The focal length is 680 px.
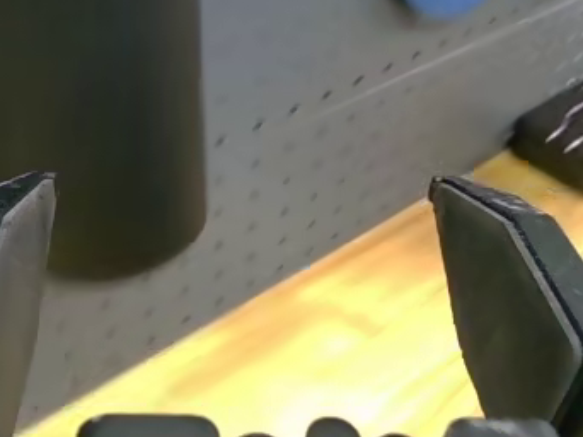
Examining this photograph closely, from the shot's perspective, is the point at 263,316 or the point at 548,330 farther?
the point at 263,316

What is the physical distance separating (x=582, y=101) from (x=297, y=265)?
289 mm

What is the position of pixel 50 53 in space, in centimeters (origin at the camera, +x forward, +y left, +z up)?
(13.2, 5.0, 3.4)

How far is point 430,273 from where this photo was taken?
1.515 ft

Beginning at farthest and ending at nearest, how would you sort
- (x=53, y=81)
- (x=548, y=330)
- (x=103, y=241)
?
(x=103, y=241)
(x=53, y=81)
(x=548, y=330)

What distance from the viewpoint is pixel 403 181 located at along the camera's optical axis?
0.482 metres

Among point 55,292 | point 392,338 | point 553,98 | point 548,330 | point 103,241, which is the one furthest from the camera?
point 553,98

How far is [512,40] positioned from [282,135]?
8.20 inches

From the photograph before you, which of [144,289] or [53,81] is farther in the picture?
[144,289]

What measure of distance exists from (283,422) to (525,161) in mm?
305

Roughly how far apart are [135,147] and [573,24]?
0.470 meters

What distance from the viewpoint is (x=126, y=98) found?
146 mm

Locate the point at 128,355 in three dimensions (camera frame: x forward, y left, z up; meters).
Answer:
(0.381, 0.093, -0.078)

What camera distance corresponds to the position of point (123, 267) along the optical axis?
17.6cm

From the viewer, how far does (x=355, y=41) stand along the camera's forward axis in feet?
1.190

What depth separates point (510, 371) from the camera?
10.1 cm

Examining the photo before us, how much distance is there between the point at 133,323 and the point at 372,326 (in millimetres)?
148

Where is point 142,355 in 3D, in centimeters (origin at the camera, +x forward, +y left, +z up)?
(39.0, 8.7, -7.9)

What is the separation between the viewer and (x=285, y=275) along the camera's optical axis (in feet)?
1.461

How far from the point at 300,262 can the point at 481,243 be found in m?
0.341

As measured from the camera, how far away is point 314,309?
0.434 meters

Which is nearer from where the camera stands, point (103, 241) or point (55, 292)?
point (103, 241)

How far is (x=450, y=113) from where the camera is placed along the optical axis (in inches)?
18.71
